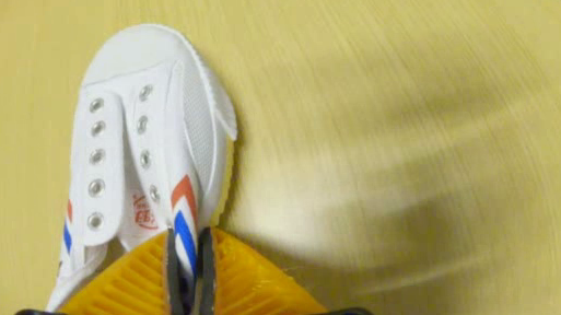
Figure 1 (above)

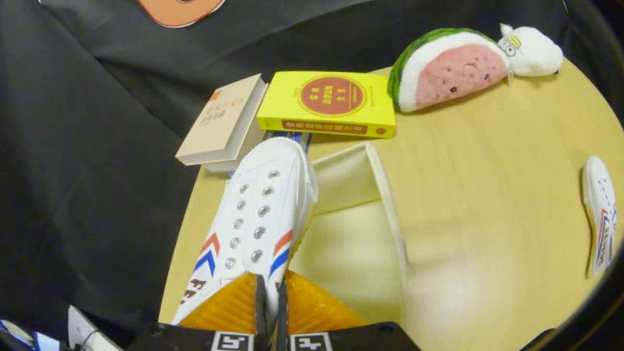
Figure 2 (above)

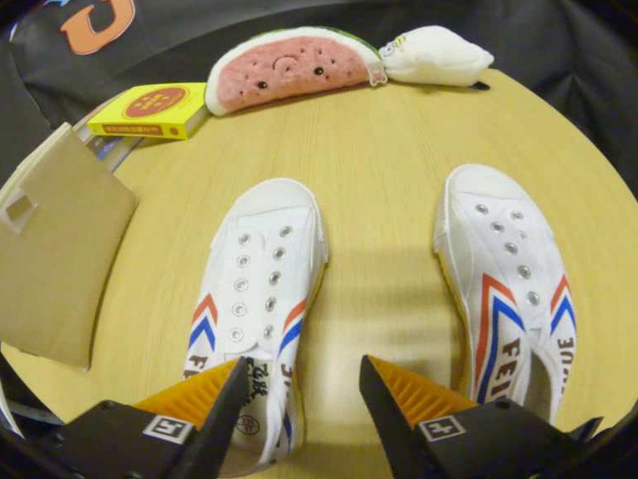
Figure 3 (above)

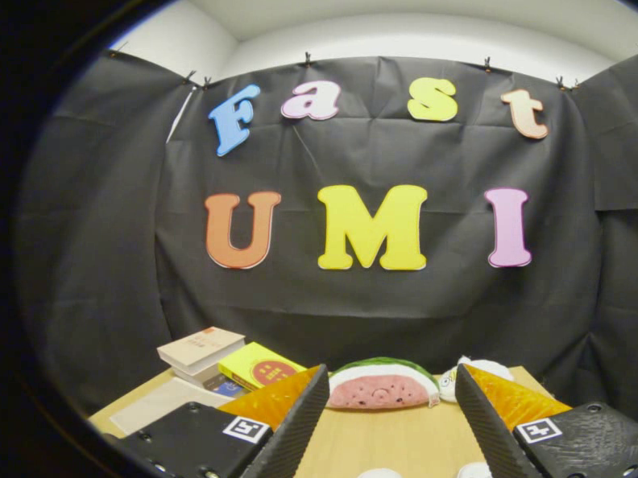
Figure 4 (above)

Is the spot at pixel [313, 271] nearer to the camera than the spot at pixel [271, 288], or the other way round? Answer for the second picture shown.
The spot at pixel [271, 288]

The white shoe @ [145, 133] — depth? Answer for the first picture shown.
Around 14.9 cm

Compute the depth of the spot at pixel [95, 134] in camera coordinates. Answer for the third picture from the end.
Around 56.5 cm

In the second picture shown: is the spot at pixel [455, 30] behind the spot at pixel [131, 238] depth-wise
No

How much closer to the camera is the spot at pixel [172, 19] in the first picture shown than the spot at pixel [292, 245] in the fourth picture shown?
69.5 cm

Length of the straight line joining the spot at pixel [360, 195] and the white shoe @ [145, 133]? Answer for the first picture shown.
Around 10.1 cm

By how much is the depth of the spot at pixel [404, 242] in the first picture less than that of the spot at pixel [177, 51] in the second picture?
45.7 cm

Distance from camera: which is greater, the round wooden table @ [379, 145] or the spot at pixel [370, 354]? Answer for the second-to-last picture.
The round wooden table @ [379, 145]

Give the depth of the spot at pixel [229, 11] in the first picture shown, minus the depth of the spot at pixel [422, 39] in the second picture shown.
-17.5 cm

